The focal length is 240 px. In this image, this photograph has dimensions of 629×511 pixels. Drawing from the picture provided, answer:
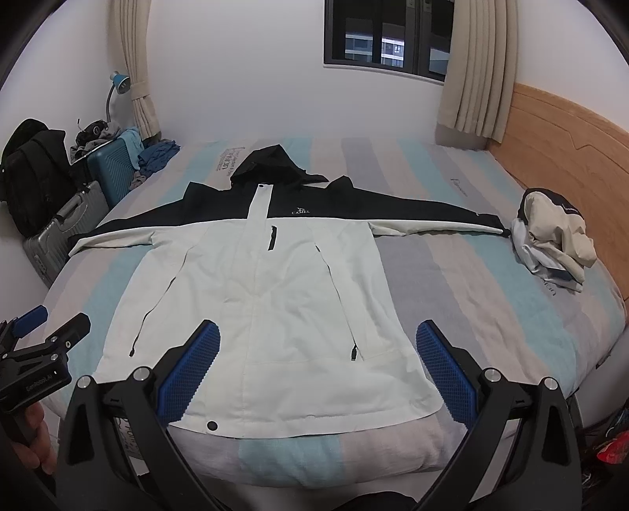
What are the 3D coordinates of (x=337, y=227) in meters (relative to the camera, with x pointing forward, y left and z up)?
(0.612, -0.042, 0.076)

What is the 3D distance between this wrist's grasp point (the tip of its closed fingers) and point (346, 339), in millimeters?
264

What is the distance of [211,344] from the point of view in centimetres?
9.7

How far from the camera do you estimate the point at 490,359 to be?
0.333m

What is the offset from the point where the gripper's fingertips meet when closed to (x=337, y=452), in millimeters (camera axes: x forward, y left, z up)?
(109, -20, -218)

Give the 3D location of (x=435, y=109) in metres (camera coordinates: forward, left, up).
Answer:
(1.075, -0.651, 0.836)

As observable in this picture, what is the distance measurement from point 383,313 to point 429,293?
0.142 meters

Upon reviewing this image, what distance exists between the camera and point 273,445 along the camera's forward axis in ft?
0.794

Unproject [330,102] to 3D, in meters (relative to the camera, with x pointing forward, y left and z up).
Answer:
(1.070, -0.050, 0.798)

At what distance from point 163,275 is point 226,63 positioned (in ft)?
3.615

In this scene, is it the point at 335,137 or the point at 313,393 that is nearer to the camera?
the point at 313,393

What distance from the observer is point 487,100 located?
88.8 centimetres

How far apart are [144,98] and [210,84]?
38.3 cm

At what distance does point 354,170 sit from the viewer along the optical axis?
0.934 m

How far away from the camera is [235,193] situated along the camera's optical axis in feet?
2.399

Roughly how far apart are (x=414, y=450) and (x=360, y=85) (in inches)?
54.51

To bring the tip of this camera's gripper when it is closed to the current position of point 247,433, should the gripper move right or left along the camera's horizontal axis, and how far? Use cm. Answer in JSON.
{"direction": "left", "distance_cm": 9.9}

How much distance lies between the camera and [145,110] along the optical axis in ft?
2.789

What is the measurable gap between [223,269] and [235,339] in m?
0.174

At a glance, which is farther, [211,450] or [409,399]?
[409,399]

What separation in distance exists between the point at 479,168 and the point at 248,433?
143.0 centimetres

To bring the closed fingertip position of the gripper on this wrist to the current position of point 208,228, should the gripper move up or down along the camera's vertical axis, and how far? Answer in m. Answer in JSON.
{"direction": "up", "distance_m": 0.111}

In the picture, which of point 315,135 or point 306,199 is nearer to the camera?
point 306,199

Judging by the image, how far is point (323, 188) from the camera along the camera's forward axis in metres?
0.823

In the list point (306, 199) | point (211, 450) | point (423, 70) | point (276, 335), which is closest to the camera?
point (211, 450)

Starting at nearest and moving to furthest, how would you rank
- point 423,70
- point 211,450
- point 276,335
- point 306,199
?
point 211,450
point 276,335
point 306,199
point 423,70

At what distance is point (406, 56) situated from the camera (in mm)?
939
